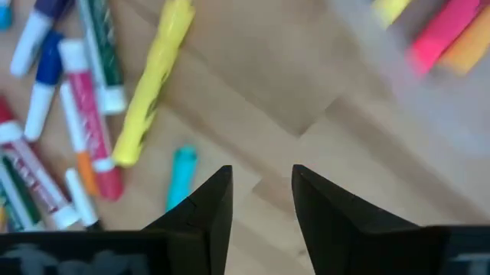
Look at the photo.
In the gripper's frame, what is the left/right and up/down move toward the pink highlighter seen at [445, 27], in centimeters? Right by 10.6 cm, up by 6.4 cm.
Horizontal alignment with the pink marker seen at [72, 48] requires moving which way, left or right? Left.
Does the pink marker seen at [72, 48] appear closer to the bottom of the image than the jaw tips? No.
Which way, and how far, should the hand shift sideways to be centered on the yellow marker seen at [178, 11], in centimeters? Left by 5.0 cm.
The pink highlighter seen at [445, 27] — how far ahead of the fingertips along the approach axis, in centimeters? 6.0 cm.
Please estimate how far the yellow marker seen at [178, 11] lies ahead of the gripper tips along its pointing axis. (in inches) 2.8 in.
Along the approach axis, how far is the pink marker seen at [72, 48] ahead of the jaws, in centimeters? 7.3 cm.
